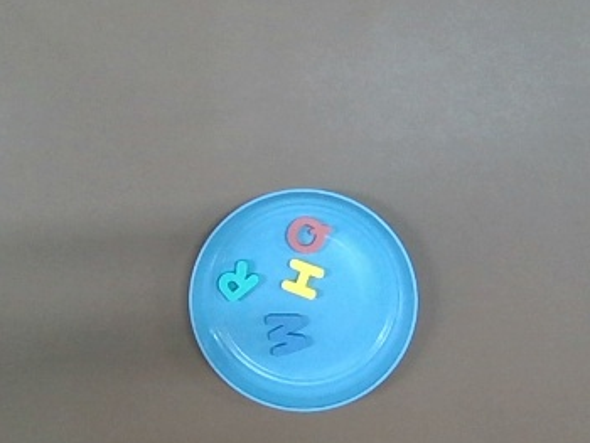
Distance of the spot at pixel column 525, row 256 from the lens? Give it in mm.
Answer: 571mm from the camera.
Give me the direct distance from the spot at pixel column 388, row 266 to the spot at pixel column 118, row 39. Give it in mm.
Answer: Estimated: 305mm.
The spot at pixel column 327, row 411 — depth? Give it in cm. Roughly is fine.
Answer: 60cm from the camera.
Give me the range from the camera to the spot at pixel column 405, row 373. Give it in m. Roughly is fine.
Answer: 0.59m, roughly.
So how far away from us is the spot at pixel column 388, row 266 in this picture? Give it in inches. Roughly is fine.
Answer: Looks like 22in.
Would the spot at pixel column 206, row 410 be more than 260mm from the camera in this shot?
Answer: Yes
